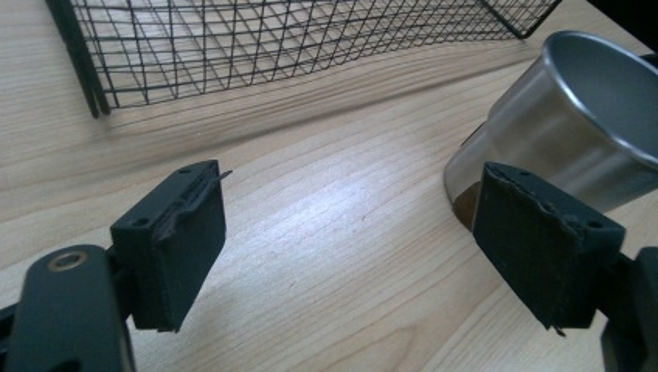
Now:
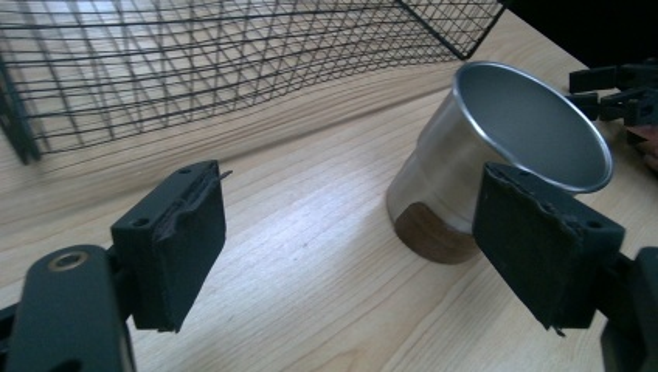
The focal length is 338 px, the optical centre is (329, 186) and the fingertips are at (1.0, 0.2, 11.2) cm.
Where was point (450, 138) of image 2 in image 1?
[535, 111]
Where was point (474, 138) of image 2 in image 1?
[567, 110]
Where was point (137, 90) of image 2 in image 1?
[197, 51]
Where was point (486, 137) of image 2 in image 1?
[583, 108]
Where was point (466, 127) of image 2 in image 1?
[559, 98]
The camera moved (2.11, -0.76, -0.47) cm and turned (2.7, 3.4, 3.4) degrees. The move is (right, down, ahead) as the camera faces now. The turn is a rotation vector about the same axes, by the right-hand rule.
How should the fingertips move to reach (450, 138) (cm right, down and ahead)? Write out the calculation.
Match in image 1: (535, 111)
Lens distortion: small
With the camera's turn undone = (535, 111) rotated by (-2.7, -3.4, -3.4) degrees = (503, 119)
Disparity in x = 503 - 450 = 53 px
Pixels from centre = 503 - 329 = 174 px
Depth = (focal length * move right - pixels from centre * move ahead) / disparity = (338 * 2.11 - 174 * (-0.47)) / 53 = (713.18 - (-81.78)) / 53 = 794.96 / 53 = 15.0 cm
Right of the camera = (x - centre x) * depth / focal length = (450 - 329) * 15.0 / 338 = 5.4 cm
Down from the camera = (y - centre y) * depth / focal length = (138 - 186) * 15.0 / 338 = -2.1 cm
Offset = (right, down, depth) - fingertips = (5.4, -2.1, 15.0) - (1.0, 0.2, 11.2) = (4.4, -2.3, 3.8) cm
Between the fingers? no
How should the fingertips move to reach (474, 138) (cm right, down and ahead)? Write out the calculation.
Match in image 1: (567, 110)
Lens distortion: small
With the camera's turn undone = (567, 110) rotated by (-2.7, -3.4, -3.4) degrees = (532, 116)
Disparity in x = 532 - 474 = 58 px
Pixels from centre = 532 - 329 = 203 px
Depth = (focal length * move right - pixels from centre * move ahead) / disparity = (338 * 2.11 - 203 * (-0.47)) / 58 = (713.18 - (-95.41)) / 58 = 808.59 / 58 = 13.9 cm
Right of the camera = (x - centre x) * depth / focal length = (474 - 329) * 13.9 / 338 = 6.0 cm
Down from the camera = (y - centre y) * depth / focal length = (138 - 186) * 13.9 / 338 = -2.0 cm
Offset = (right, down, depth) - fingertips = (6.0, -2.0, 13.9) - (1.0, 0.2, 11.2) = (5.0, -2.2, 2.7) cm
Between the fingers? no
